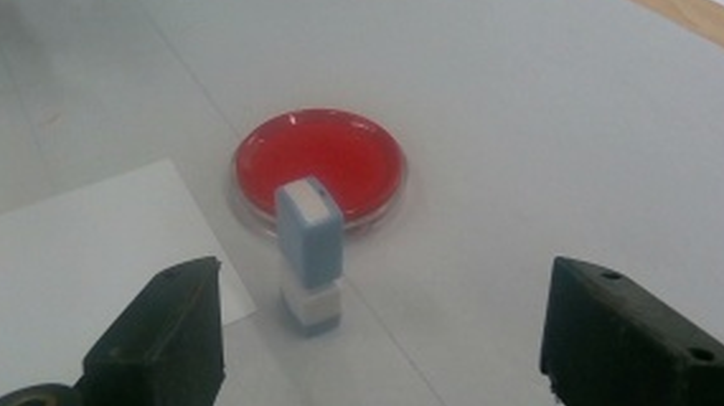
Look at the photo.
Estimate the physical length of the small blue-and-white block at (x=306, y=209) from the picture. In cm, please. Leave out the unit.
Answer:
3.6
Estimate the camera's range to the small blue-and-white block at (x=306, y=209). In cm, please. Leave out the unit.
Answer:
16.9
